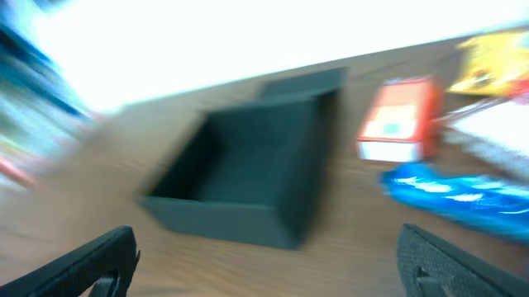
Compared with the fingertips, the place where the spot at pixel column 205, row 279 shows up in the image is lower.
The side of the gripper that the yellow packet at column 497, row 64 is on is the right.
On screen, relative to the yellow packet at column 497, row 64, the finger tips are lower.
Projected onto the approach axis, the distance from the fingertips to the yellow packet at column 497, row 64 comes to 28.1 centimetres.
